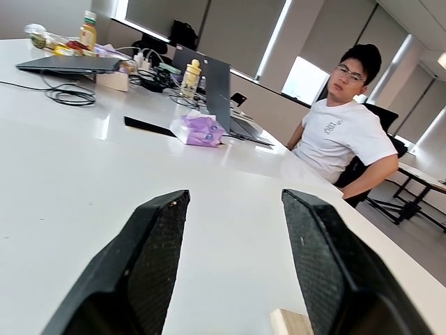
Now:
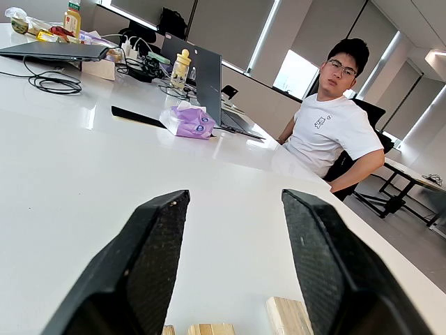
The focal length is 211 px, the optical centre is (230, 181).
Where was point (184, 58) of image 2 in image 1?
[194, 68]
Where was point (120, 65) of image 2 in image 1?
[133, 76]
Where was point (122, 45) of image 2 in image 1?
[135, 57]
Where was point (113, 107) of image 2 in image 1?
[125, 118]
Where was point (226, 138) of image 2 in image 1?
[234, 145]
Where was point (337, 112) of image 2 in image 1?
[347, 117]
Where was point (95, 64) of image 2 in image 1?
[109, 76]
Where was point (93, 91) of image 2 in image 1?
[107, 102]
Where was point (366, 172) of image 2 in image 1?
[379, 177]
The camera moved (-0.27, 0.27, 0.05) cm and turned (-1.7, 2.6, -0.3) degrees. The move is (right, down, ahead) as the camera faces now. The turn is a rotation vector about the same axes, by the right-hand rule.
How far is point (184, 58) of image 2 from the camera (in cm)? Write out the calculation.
Same point in image 1: (194, 68)
Lens distortion: small
With the camera's turn undone = (194, 68) rotated by (1.7, -2.6, 0.3) degrees = (184, 59)
Parallax in y = 59 − 58 = 1 px, too small to triangulate
Estimated depth ≈ 107.0 cm
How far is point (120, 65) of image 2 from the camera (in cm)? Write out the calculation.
Same point in image 1: (133, 76)
Lens distortion: small
With the camera's turn undone = (133, 76) rotated by (1.7, -2.6, 0.3) degrees = (120, 65)
Parallax in x = 120 − 120 = 0 px, too small to triangulate
Estimated depth ≈ 97.1 cm
